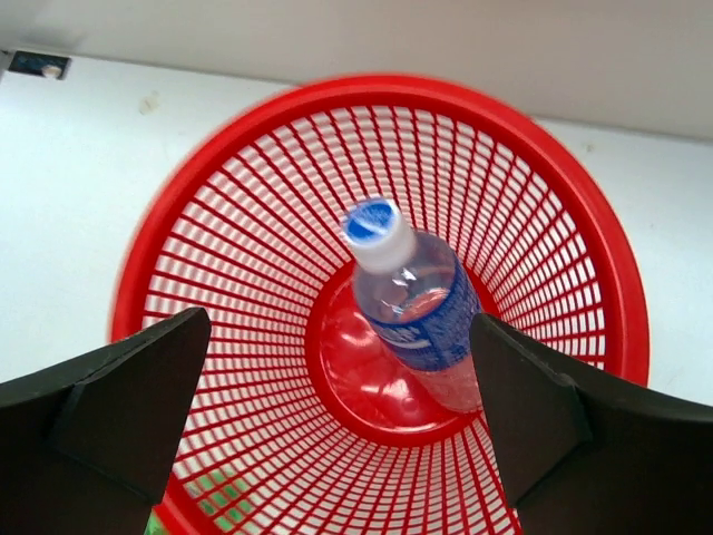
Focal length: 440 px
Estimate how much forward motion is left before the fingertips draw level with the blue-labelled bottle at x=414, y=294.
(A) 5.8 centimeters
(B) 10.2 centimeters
A

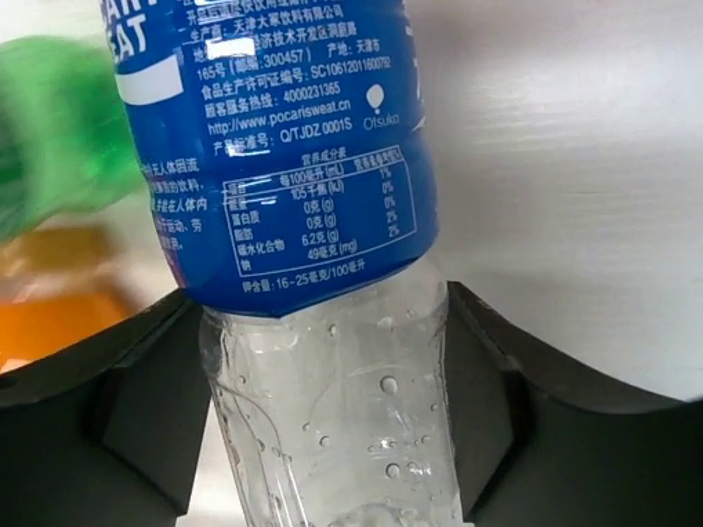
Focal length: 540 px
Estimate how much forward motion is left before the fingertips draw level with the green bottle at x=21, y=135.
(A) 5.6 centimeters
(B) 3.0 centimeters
B

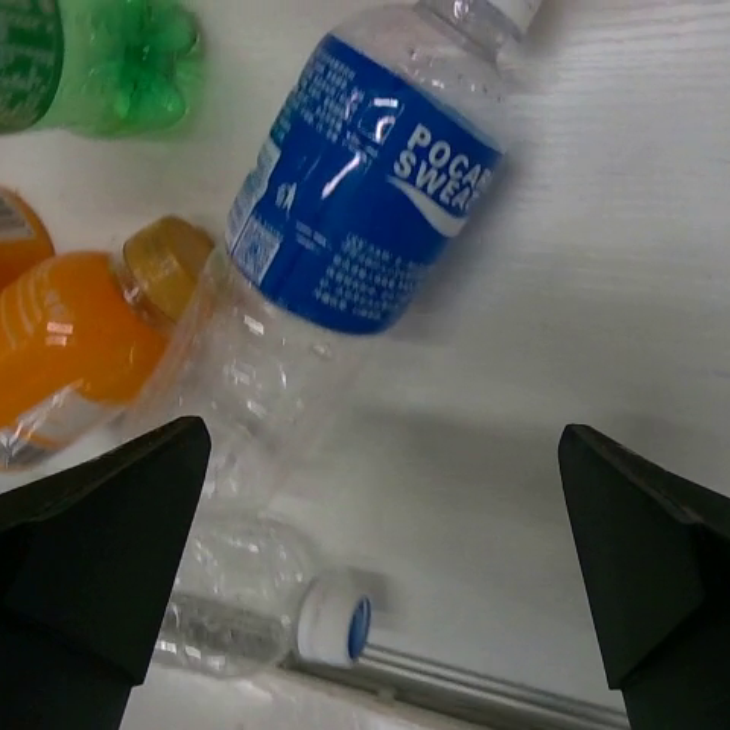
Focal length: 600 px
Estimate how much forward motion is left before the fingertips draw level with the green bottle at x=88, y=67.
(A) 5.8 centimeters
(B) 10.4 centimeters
B

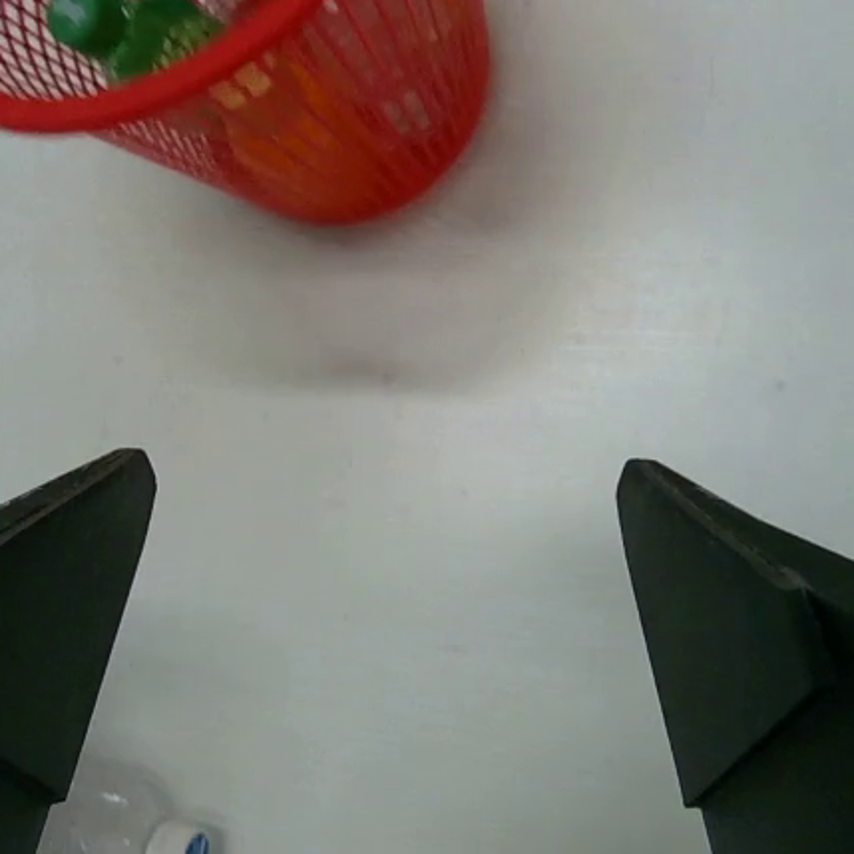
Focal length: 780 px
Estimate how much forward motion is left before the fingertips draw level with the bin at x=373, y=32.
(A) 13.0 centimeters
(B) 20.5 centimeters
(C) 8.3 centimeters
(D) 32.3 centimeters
B

